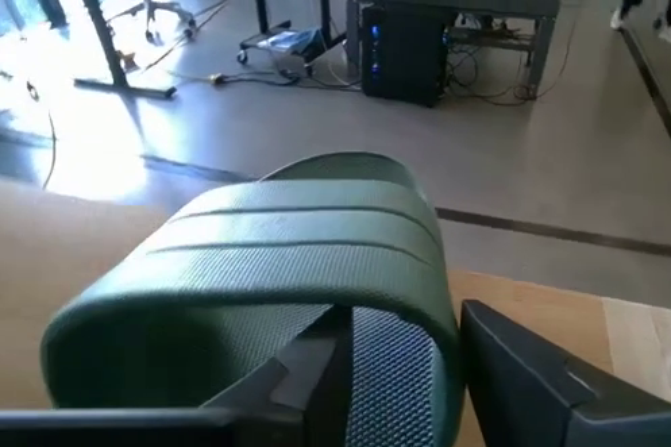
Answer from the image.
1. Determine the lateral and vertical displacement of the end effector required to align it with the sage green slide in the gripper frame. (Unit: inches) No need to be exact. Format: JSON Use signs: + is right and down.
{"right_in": -1, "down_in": -1}
